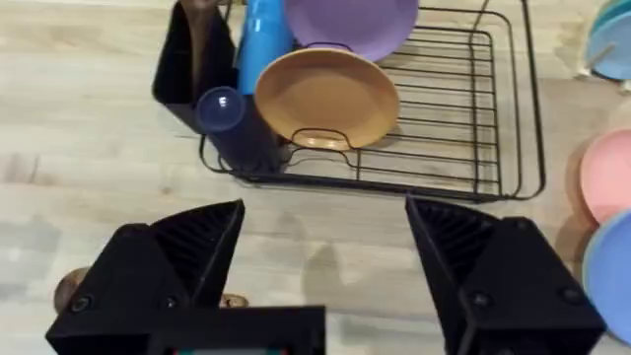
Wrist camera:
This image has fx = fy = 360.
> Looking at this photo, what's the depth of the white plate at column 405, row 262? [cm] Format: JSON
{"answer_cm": null}
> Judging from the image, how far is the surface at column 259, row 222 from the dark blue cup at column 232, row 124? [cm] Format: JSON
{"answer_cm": 17.9}
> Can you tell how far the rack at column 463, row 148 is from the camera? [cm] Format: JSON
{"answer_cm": 52.0}
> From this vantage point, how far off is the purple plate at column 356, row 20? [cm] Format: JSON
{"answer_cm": 49.5}
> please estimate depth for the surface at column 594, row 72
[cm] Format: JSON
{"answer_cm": 55.2}
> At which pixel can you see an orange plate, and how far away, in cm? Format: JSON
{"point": [325, 99], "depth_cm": 45.1}
